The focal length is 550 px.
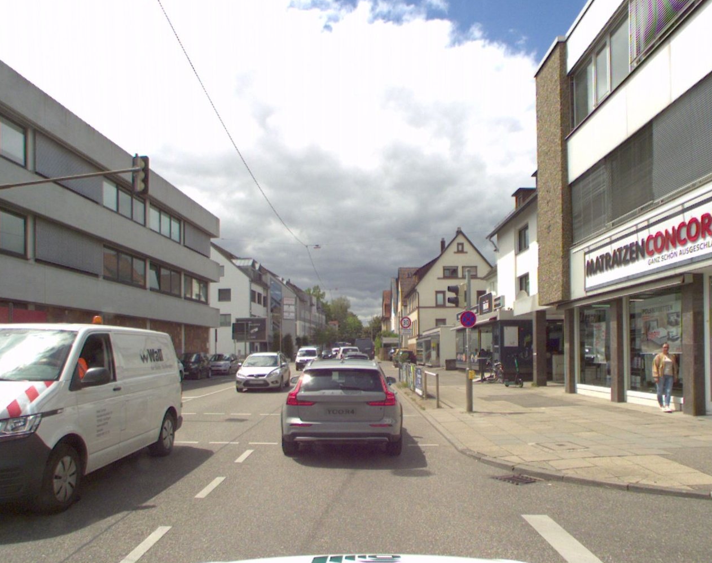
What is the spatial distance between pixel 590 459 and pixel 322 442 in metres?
3.62

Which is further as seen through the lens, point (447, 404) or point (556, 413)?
point (447, 404)

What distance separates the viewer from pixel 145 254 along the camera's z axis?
106 feet

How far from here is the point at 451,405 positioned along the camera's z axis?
14599 mm

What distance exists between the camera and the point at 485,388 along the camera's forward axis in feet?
67.2

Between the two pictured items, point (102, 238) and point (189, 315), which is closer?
point (102, 238)

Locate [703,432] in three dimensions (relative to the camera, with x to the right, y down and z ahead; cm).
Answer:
(570, 247, 884)

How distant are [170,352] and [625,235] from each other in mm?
10822

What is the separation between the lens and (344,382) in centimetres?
927

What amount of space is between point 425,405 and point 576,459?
309 inches

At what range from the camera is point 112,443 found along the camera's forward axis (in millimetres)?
6150

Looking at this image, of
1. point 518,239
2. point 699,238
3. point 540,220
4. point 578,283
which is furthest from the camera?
point 518,239

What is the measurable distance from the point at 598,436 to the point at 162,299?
29.4 meters

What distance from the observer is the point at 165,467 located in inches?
283

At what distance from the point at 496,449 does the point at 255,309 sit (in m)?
66.9

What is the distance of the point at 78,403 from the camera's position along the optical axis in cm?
556

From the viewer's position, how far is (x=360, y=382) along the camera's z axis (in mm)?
9243

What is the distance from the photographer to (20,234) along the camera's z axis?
74.3 feet

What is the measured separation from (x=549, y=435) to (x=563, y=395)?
313 inches

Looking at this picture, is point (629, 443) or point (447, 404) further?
point (447, 404)

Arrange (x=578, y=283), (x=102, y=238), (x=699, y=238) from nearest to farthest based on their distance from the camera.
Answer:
(x=699, y=238)
(x=578, y=283)
(x=102, y=238)

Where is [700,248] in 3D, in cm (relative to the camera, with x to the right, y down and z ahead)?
(647, -56, 1053)

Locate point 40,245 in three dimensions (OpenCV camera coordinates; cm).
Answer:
(-1335, -139, 2323)
